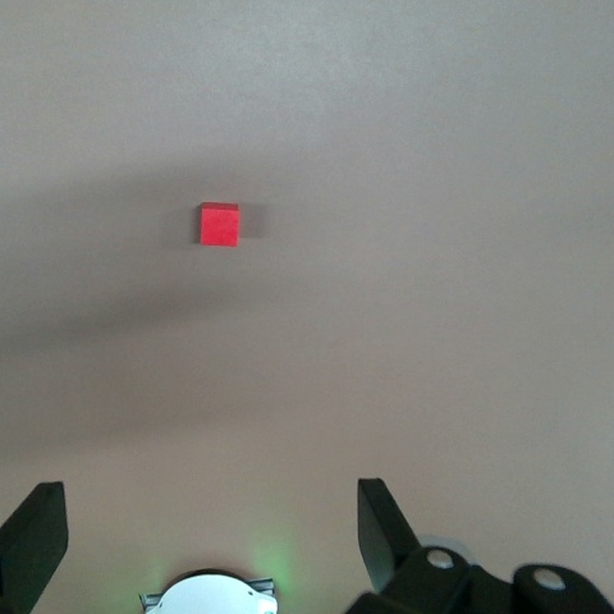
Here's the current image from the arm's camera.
Query: Is the red cube seen at x=219, y=224 positioned less than 400 mm from the arm's fingertips?
A: No
B: Yes
Result: B: Yes
